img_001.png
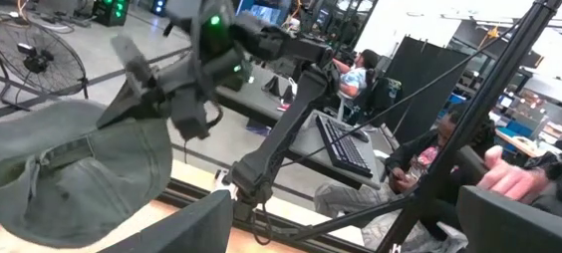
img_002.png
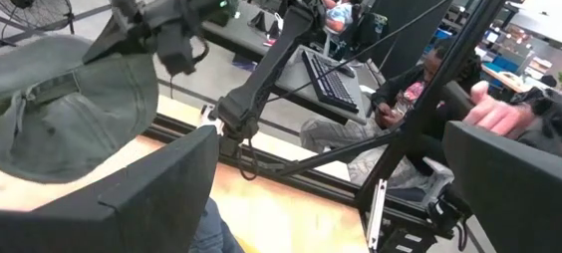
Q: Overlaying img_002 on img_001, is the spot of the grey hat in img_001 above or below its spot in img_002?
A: below
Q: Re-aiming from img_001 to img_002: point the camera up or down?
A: down
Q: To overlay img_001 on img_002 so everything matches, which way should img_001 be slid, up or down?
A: up
